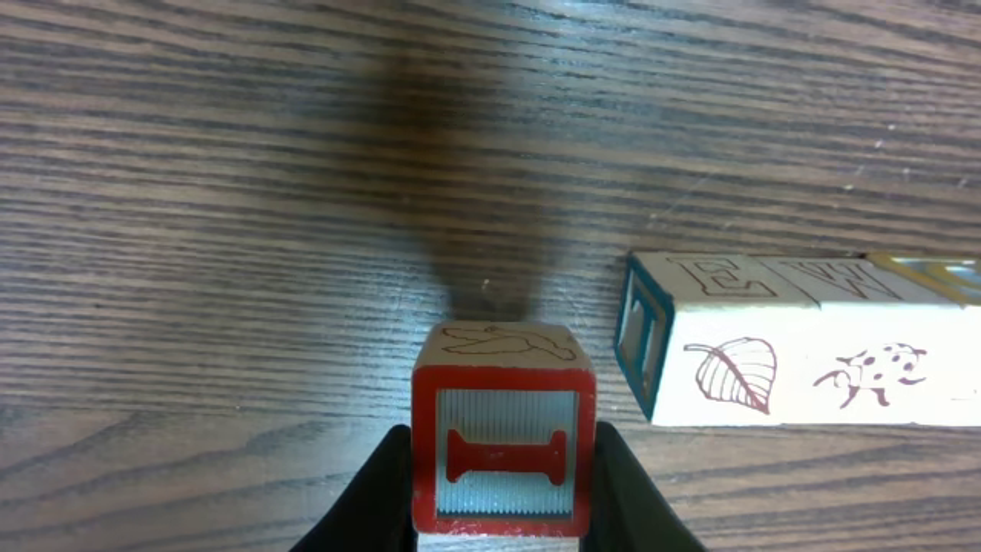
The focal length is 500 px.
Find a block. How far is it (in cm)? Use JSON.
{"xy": [501, 376], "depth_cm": 8.2}
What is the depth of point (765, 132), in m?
0.112
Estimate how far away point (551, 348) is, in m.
0.093
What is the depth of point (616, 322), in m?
0.130
